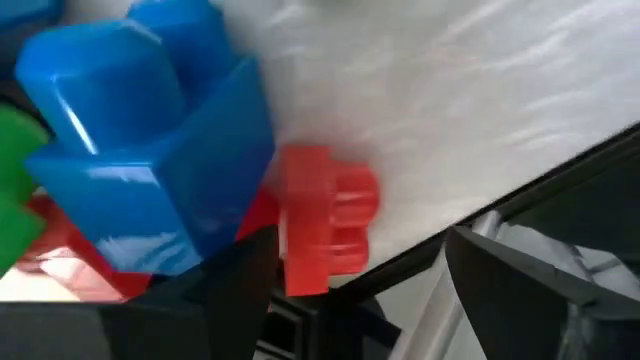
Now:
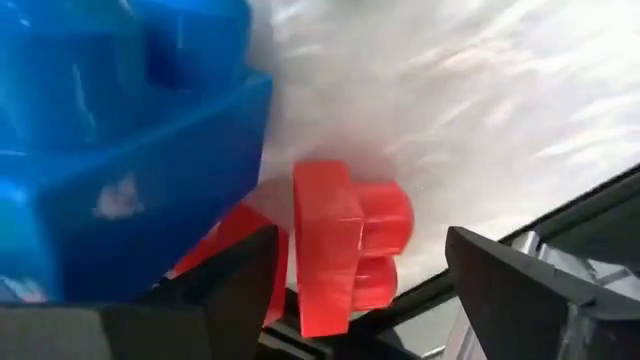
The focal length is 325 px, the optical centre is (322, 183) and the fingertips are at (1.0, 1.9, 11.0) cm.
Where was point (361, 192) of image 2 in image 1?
[338, 172]
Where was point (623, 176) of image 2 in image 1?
[571, 162]
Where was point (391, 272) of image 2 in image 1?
[363, 241]
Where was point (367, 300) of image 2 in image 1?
[341, 266]
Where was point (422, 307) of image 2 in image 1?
[397, 278]
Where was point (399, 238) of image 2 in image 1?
[368, 213]
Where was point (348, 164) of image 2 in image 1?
[330, 148]
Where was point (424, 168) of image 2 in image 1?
[394, 152]
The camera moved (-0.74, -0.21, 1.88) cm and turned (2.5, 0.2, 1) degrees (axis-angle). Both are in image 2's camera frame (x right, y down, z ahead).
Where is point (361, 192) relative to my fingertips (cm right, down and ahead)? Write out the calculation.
In image 1: (338, 172)
Lens distortion: small
Without the rotation = (338, 172) rotated by (-2.5, -0.2, -1) degrees = (337, 186)
Shift in x = 337 − 361 = -24 px
Pixels from centre = 337 − 322 = 15 px
Depth = (focal length × move right − pixels from centre × move ahead) ÷ shift = (325 × (-0.74) − 15 × 1.88) ÷ (-24) = (-240.5 − 28.2) ÷ (-24) = -268.7 ÷ (-24) = 11.2 cm
Right of the camera = (x − centre x) × depth ÷ focal length = (361 − 322) × 11.2 ÷ 325 = 1.3 cm
Down from the camera = (y − centre y) × depth ÷ focal length = (192 − 183) × 11.2 ÷ 325 = 0.3 cm
From the fingertips = (right, down, depth) − fingertips = (1.3, 0.3, 11.2) − (1.0, 1.9, 11.0) = (0.3, -1.6, 0.2) cm
Between the fingers? maybe
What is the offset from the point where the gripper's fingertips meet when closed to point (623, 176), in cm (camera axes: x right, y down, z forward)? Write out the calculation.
In image 1: (571, 162)
Lens distortion: small
Without the rotation = (571, 162) rotated by (-2.5, -0.2, -1) degrees = (568, 172)
Shift in x = 568 − 623 = -55 px
Pixels from centre = 568 − 322 = 246 px
Depth = (focal length × move right − pixels from centre × move ahead) ÷ shift = (325 × (-0.74) − 246 × 1.88) ÷ (-55) = (-240.5 − 462.48) ÷ (-55) = -702.98 ÷ (-55) = 12.8 cm
Right of the camera = (x − centre x) × depth ÷ focal length = (623 − 322) × 12.8 ÷ 325 = 11.9 cm
Down from the camera = (y − centre y) × depth ÷ focal length = (176 − 183) × 12.8 ÷ 325 = -0.3 cm
From the fingertips = (right, down, depth) − fingertips = (11.9, -0.3, 12.8) − (1.0, 1.9, 11.0) = (10.9, -2.2, 1.8) cm
Between the fingers? no
